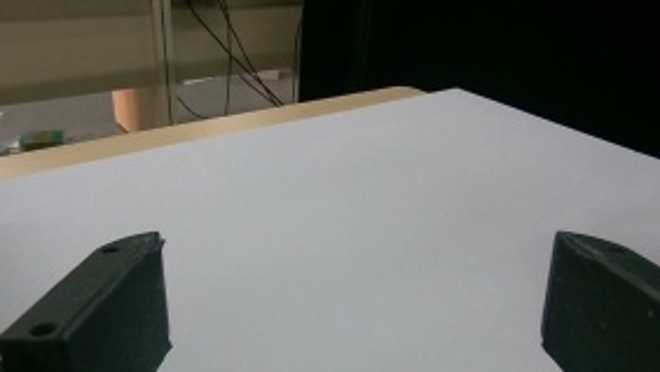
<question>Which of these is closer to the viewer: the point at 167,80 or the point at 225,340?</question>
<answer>That would be the point at 225,340.</answer>
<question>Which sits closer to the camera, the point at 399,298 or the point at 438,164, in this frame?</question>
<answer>The point at 399,298, it seems.</answer>
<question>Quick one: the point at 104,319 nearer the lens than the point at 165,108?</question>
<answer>Yes.</answer>
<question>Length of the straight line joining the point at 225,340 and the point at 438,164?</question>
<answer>I get 29.4 centimetres.</answer>
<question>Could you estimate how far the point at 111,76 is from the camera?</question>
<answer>Around 165.1 centimetres.</answer>
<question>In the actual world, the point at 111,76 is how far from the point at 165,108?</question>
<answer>About 20.8 centimetres apart.</answer>
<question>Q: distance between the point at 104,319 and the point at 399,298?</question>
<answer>Straight line: 25.5 centimetres.</answer>
